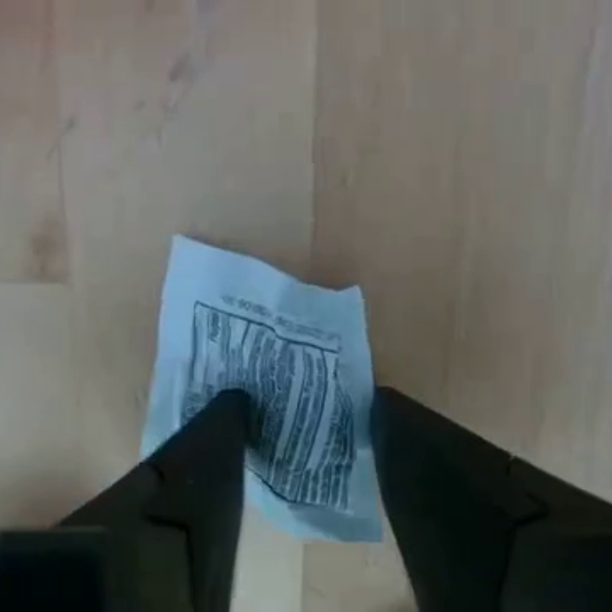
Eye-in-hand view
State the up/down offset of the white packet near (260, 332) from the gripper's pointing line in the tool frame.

Up: 0.02m

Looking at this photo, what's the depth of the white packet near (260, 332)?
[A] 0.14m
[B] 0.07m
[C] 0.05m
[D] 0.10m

[D]

